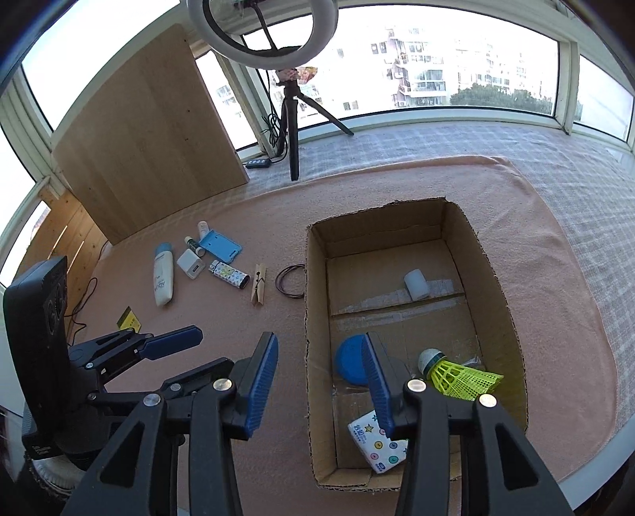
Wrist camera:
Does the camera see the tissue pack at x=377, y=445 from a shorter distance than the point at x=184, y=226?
Yes
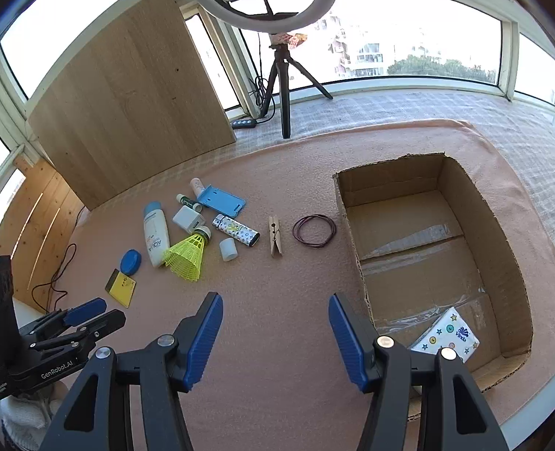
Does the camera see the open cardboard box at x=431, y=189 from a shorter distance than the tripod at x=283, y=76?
Yes
